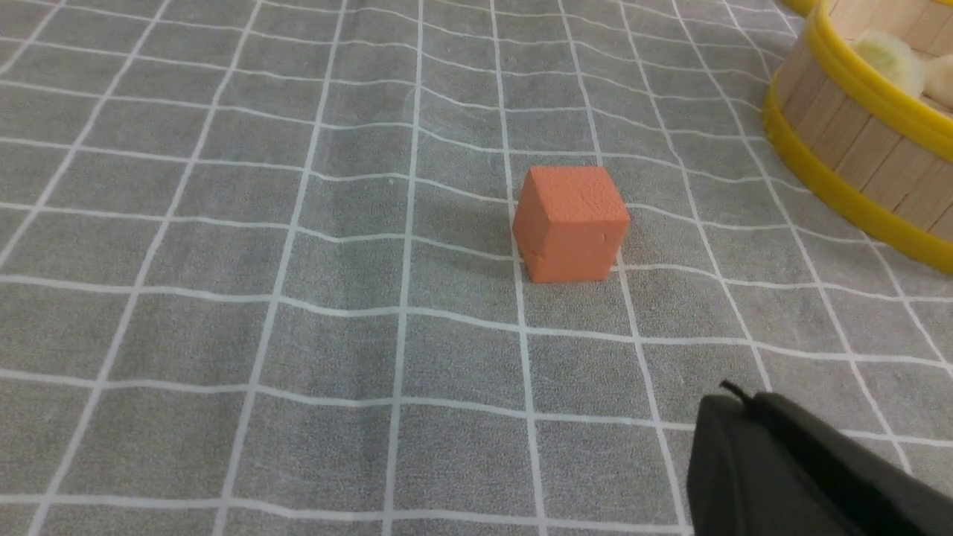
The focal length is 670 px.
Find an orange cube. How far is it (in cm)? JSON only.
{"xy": [570, 222], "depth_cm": 26.4}
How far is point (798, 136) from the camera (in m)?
0.378
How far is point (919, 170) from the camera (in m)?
0.325
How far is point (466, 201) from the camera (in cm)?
31.1
